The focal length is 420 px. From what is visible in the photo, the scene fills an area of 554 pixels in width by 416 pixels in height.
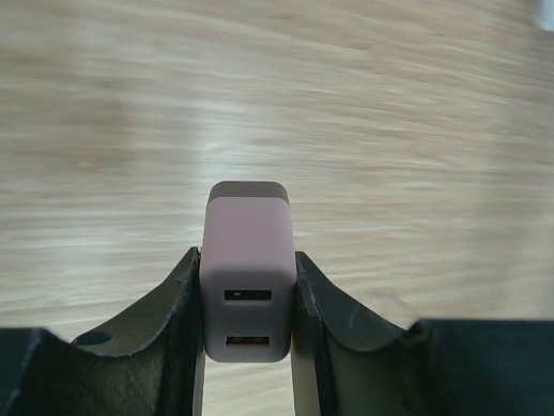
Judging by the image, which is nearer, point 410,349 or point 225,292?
point 410,349

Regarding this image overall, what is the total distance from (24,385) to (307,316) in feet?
0.21

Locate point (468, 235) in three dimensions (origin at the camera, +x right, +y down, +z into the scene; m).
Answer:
(0.162, 0.024, 0.361)

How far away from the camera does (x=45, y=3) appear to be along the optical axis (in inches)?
6.88

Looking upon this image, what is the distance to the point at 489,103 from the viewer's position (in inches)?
12.81

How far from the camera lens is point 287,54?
235 mm

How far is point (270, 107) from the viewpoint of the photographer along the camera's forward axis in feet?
0.79

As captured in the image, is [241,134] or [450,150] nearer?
[241,134]

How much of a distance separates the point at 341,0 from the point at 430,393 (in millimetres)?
242

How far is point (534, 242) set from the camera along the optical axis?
41.2cm

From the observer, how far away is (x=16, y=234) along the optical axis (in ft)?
0.64

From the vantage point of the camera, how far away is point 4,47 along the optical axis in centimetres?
17.2

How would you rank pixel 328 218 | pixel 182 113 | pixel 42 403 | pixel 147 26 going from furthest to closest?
pixel 328 218, pixel 182 113, pixel 147 26, pixel 42 403

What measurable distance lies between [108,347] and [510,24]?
1.155 ft

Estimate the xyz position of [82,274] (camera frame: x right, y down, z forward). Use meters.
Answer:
(-0.102, 0.035, 0.216)

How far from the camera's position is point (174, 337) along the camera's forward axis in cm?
8.8

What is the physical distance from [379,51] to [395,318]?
207 millimetres

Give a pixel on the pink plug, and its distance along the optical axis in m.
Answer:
(247, 257), 0.109 m
